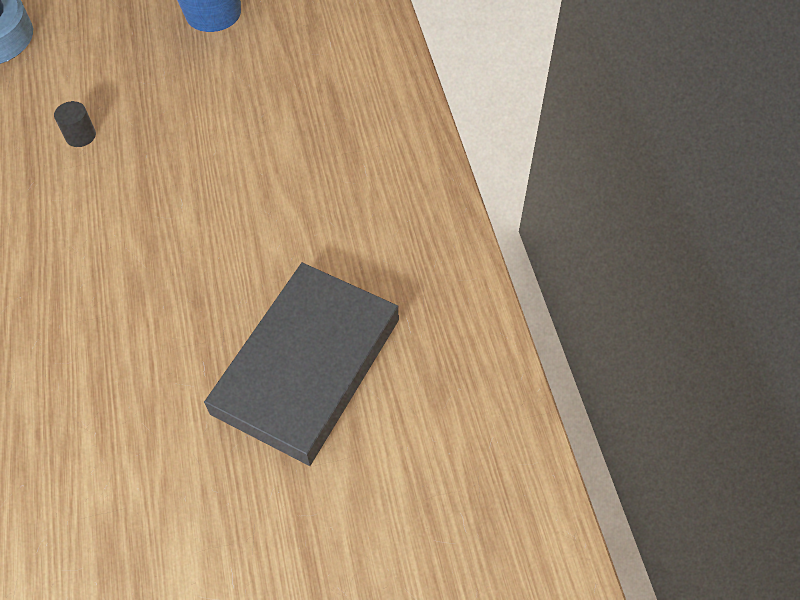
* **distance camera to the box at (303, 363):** 67.0cm
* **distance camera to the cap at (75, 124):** 79.2cm
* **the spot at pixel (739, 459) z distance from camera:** 106.8cm
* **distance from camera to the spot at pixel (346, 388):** 65.9cm
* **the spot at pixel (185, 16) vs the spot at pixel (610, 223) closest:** the spot at pixel (185, 16)
